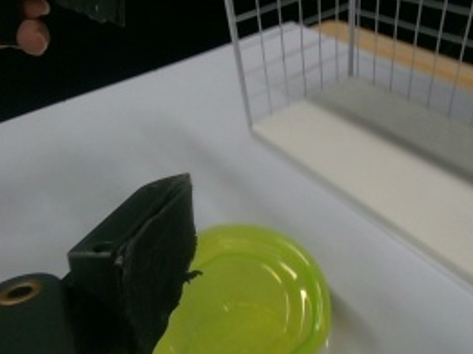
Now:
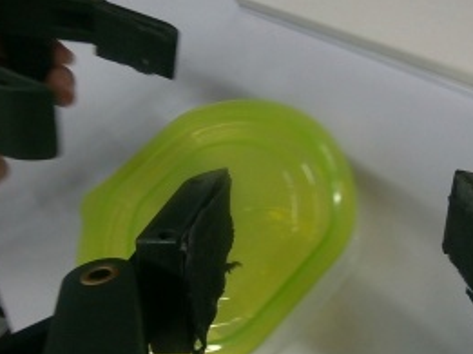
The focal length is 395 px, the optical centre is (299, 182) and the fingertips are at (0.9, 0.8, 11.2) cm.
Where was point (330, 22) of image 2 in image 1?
[322, 172]
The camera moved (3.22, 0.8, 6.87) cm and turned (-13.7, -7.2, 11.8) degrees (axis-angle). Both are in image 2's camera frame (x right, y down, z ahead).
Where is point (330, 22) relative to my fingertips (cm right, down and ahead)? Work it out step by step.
Same point in image 1: (322, 172)
Lens distortion: small
Corrected for the turn = (322, 172) rotated by (13.7, 7.2, -11.8) degrees = (361, 65)
Shift in y = 65 − 22 = 43 px
Pixels from centre = 65 − 182 = -117 px
Depth = (focal length × move down − pixels from centre × move ahead) / shift = (395 × 0.8 − (-117) × 6.87) / 43 = (316 − (-803.79)) / 43 = 1119.79 / 43 = 26.0 cm
Right of the camera = (x − centre x) × depth / focal length = (330 − 299) × 26.0 / 395 = 2.0 cm
Down from the camera = (y − centre y) × depth / focal length = (22 − 182) × 26.0 / 395 = -10.5 cm
Offset = (right, down, depth) − fingertips = (2.0, -10.5, 26.0) − (0.9, 0.8, 11.2) = (1.1, -11.3, 14.8) cm
Between the fingers? no
